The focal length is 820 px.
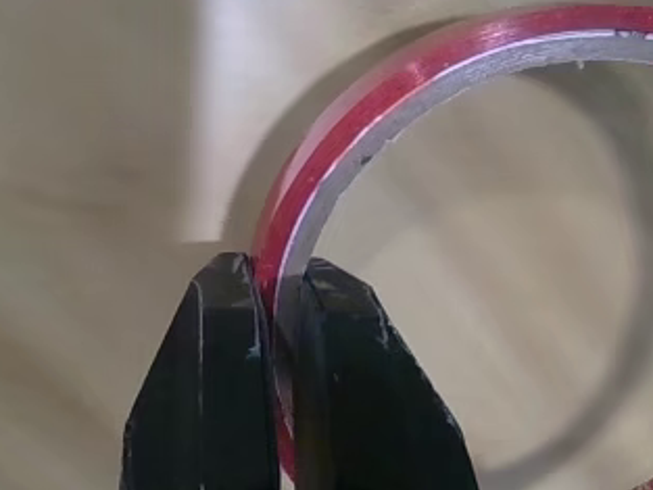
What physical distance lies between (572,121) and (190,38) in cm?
6.8

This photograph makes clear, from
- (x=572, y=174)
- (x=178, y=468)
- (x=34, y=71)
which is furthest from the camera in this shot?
(x=572, y=174)

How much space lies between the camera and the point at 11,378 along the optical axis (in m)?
0.13

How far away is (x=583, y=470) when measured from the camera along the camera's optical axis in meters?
0.17

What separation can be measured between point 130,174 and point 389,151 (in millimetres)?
43

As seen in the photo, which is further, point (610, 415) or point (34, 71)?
point (610, 415)

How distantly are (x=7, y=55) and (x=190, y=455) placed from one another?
0.07 m

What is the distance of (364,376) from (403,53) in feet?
0.17

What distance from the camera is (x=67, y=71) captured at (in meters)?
0.12

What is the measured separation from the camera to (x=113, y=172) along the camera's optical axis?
0.12 m

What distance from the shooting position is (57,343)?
0.416 ft

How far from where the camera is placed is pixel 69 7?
0.12 m

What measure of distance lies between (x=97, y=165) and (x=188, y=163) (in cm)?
1.4

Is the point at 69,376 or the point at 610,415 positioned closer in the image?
the point at 69,376

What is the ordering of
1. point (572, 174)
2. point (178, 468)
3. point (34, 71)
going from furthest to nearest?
1. point (572, 174)
2. point (34, 71)
3. point (178, 468)

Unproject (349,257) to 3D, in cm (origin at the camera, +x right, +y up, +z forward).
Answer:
(0.4, -0.2, 14.1)

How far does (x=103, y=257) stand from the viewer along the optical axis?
0.13 meters

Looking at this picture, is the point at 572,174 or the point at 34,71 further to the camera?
the point at 572,174

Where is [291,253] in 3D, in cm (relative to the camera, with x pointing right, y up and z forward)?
(-0.5, -0.1, 12.0)

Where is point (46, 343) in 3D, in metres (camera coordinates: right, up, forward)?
(-0.044, -0.015, 0.126)

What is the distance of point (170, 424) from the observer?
0.292 feet

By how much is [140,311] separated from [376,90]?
50 mm

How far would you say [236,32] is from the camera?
0.414ft
